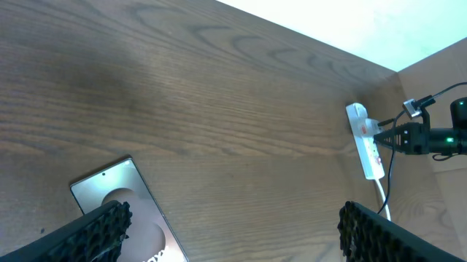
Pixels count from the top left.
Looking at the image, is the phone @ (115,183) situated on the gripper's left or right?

Left.

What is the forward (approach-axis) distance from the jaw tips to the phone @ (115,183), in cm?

16.7 cm.

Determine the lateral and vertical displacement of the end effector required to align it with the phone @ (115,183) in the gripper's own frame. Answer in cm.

Left by 15.1 cm, down by 11.8 cm.

